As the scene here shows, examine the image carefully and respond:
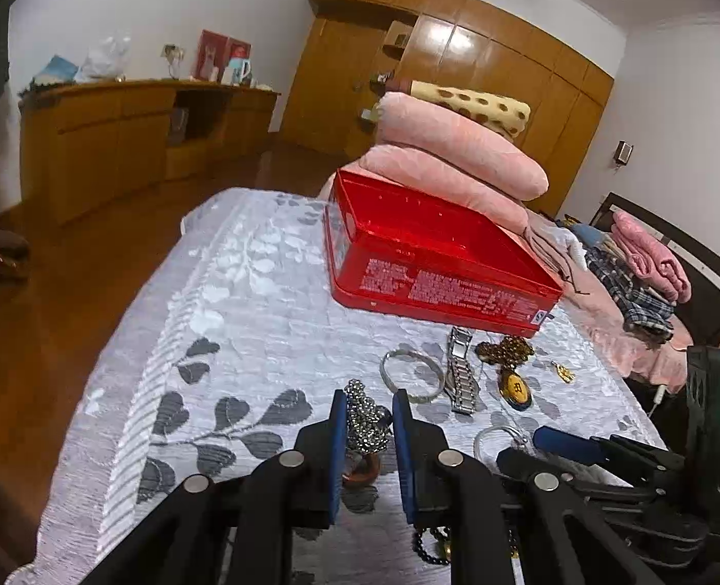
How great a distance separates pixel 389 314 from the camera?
0.278m

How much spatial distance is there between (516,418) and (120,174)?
5.752 ft

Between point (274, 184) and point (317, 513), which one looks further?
point (274, 184)

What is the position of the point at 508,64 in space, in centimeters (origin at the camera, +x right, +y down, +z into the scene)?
(154.4, -248.5, 244.2)

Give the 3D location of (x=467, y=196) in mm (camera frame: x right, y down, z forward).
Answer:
(362, -332, 1001)

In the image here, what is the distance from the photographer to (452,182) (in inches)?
38.80

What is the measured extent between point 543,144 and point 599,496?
3767 millimetres

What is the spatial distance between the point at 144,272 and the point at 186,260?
37.10 inches

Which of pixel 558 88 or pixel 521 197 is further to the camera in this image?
pixel 558 88

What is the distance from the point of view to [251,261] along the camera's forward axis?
0.917 feet

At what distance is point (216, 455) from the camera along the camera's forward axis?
5.00 inches

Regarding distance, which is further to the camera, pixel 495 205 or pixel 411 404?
pixel 495 205

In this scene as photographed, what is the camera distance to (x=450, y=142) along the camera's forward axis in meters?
0.921

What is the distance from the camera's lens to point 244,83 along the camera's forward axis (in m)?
1.898

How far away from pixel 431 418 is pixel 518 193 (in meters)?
1.044

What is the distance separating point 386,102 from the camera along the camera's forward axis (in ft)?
2.996

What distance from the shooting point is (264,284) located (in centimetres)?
25.7
